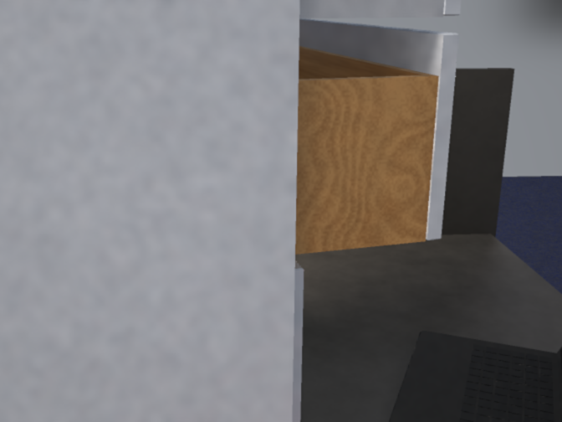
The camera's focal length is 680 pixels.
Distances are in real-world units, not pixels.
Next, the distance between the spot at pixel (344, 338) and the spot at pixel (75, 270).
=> They're about 71.5 cm apart.
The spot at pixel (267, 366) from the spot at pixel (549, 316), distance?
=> Best guess: 82.9 cm.
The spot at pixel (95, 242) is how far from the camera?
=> Close to 43.5 cm.
